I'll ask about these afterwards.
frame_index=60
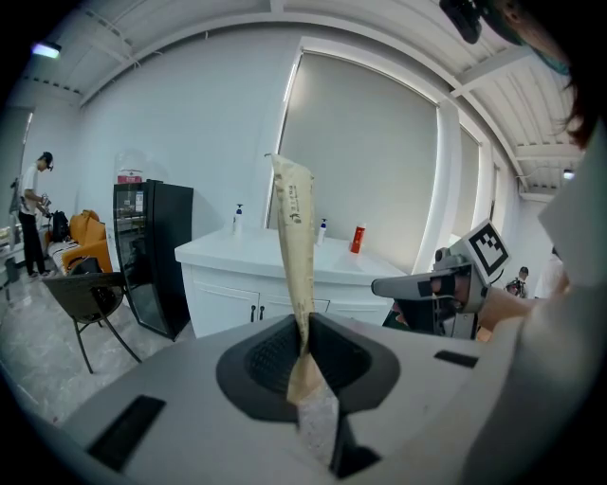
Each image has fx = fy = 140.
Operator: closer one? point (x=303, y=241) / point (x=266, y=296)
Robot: point (x=303, y=241)
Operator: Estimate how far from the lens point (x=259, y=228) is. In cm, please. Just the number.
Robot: 92.6
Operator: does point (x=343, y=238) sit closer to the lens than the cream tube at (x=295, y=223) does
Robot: nope
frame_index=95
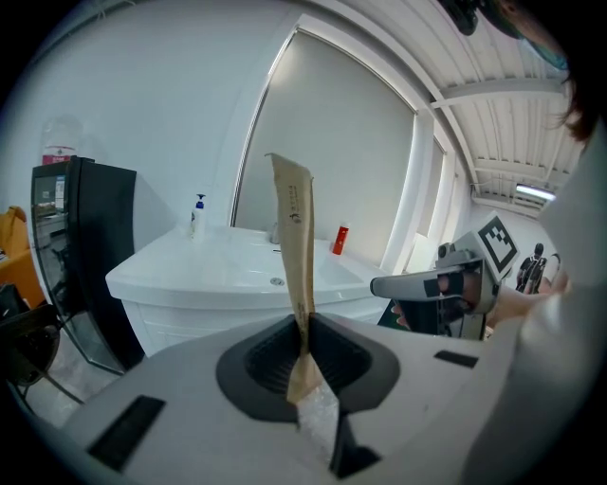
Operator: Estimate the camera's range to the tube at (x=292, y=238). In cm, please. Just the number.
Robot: 10.4
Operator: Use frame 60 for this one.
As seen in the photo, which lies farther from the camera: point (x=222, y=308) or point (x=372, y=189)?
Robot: point (x=372, y=189)
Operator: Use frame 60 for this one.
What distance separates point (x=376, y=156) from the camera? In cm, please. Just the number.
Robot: 103.1
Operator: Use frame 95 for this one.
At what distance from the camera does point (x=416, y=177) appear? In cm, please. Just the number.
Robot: 121.8
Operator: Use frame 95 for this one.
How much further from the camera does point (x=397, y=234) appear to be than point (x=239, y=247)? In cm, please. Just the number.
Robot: 77.7
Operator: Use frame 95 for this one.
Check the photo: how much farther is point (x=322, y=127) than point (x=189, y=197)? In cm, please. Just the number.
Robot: 29.3
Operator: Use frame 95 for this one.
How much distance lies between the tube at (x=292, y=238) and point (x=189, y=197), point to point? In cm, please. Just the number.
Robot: 73.2
